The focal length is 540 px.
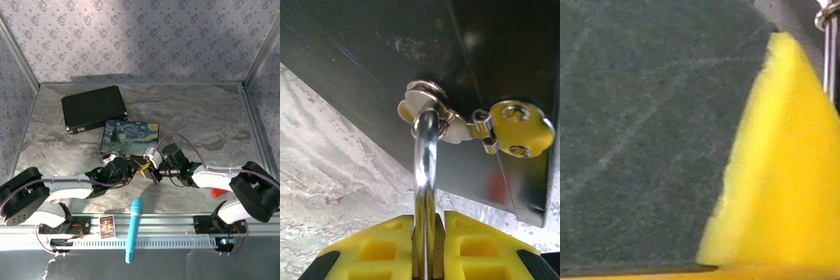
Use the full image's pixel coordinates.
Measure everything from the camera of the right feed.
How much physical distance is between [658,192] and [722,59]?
0.020 m

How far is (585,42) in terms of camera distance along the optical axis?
0.068 metres

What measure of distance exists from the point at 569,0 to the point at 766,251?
0.039m

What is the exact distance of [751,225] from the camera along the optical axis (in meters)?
0.066

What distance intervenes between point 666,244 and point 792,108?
25 mm

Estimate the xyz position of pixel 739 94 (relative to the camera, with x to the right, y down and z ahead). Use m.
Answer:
(0.005, -0.006, 0.070)

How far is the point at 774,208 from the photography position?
6.8 centimetres

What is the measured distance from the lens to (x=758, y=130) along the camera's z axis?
0.226ft

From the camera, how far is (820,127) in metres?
0.077

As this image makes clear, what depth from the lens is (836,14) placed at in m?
0.109

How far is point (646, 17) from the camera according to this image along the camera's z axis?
0.071 metres

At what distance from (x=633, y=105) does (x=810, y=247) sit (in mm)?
31

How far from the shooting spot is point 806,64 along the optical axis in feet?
0.249

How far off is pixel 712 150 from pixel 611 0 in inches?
0.90

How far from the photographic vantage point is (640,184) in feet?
0.208

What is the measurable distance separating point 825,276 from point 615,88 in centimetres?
4.2

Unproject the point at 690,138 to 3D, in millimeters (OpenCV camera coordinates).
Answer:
(-1, 0, 66)

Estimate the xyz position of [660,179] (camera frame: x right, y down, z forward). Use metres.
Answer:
(-0.005, 0.005, 0.064)
